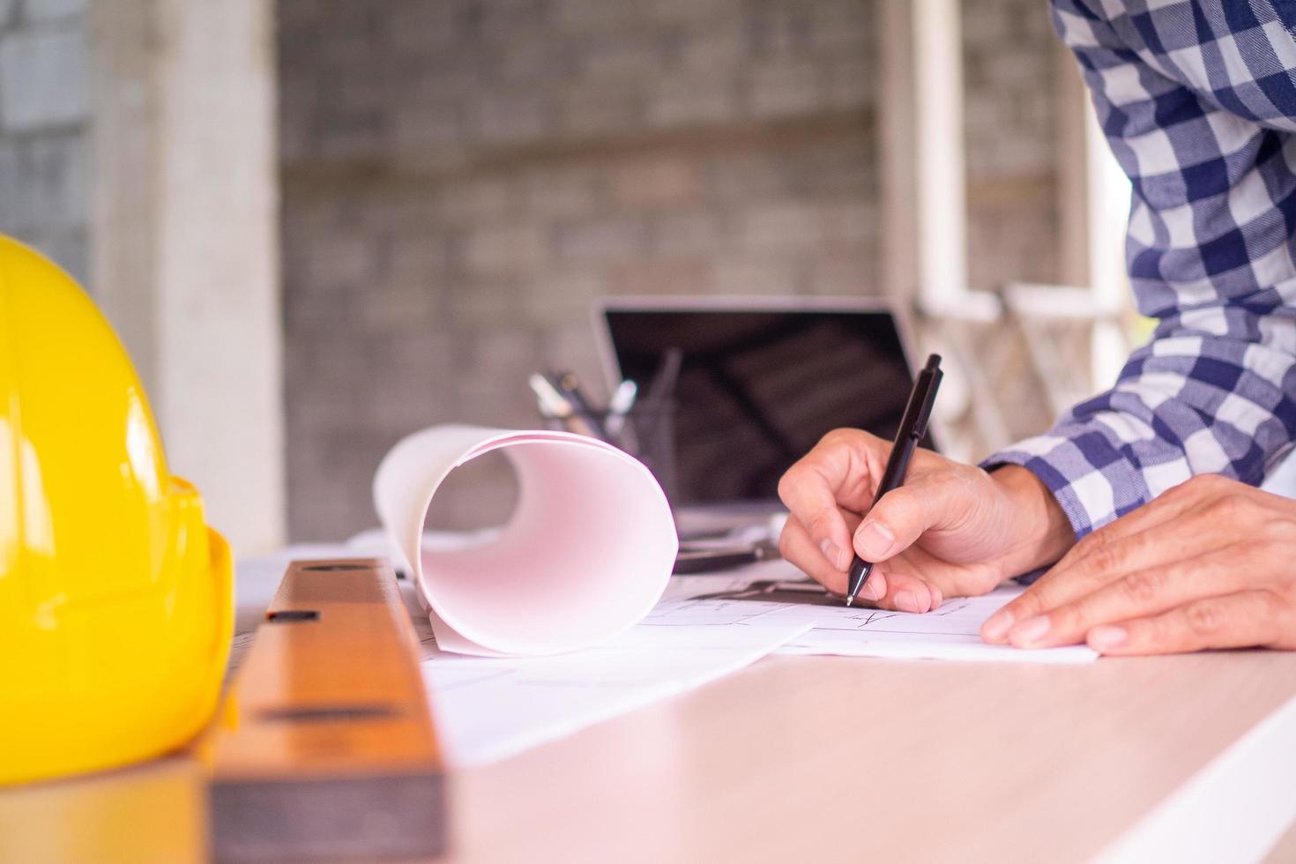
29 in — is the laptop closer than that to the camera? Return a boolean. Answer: false
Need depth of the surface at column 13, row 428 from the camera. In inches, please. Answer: roughly 25 in
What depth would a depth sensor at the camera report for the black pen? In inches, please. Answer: roughly 38 in
